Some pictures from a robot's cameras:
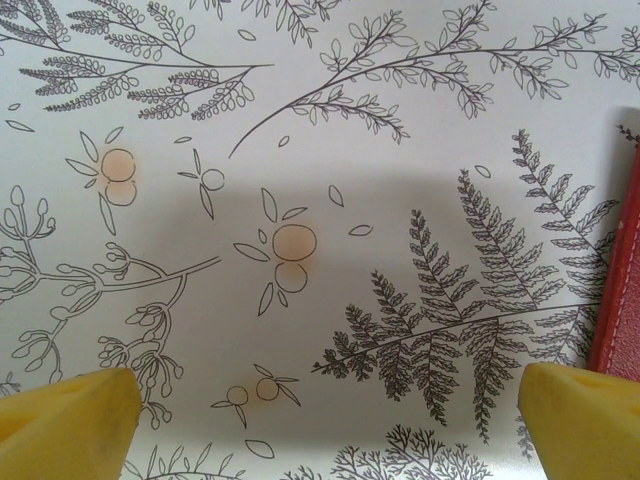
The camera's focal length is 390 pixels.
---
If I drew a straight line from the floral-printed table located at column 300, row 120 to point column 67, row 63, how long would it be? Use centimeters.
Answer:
7.4
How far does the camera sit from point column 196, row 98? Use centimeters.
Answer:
11.5
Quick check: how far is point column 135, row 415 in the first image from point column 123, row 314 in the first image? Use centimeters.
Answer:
3.3
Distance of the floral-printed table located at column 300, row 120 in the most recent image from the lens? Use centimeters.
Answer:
11.4
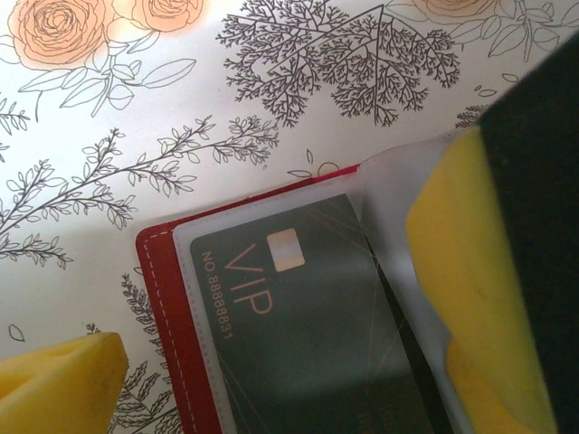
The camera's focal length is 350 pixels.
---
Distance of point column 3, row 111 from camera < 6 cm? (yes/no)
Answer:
no
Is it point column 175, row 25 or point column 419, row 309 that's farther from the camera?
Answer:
point column 175, row 25
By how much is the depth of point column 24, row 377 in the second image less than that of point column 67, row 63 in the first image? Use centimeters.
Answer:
4.8
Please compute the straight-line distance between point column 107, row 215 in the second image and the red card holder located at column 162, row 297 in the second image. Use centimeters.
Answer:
3.6
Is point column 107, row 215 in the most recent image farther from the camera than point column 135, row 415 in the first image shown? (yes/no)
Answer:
yes
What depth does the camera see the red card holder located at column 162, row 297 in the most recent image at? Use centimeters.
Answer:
10.3
